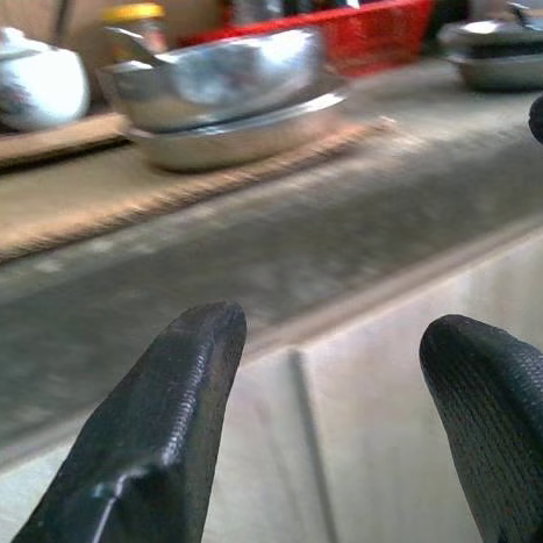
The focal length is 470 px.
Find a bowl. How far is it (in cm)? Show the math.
Pixel: (230, 78)
Edge pixels: (112, 103), (323, 59)
Size in pixels = √((323 - 112)² + (103 - 59)²) = 216 px
True size ≈ 13.9 cm
Distance = focal length · true size / size in pixels = 470 · 13.9 / 216 = 30.2 cm
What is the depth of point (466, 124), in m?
0.340
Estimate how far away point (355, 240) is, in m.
0.306
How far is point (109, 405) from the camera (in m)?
0.065
